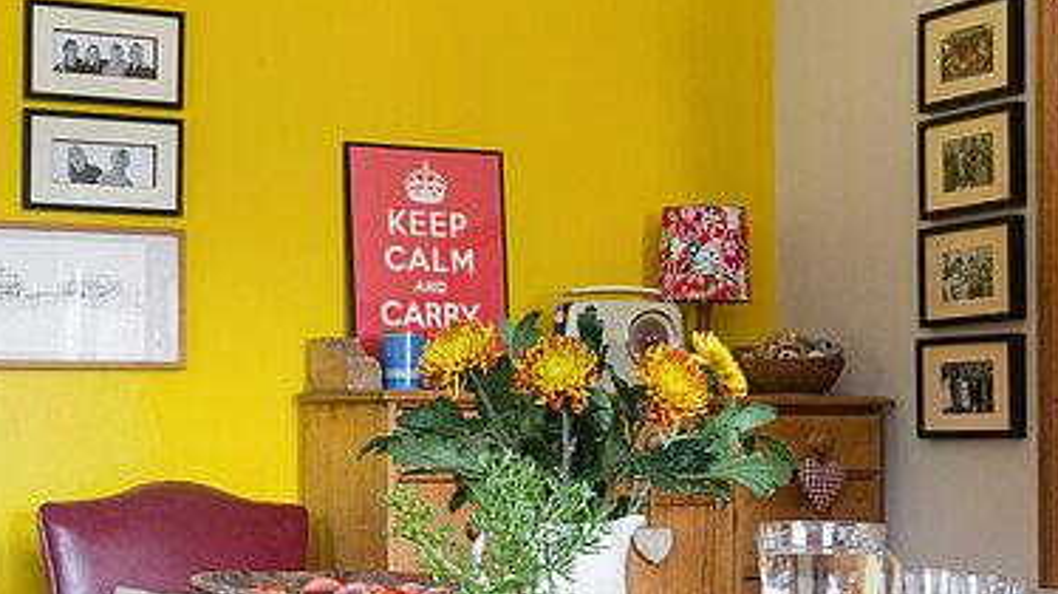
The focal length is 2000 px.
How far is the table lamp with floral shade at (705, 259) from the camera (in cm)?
551.2
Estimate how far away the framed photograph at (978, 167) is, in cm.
494.5
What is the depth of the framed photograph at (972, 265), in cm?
494.5
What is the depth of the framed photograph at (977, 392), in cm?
496.5
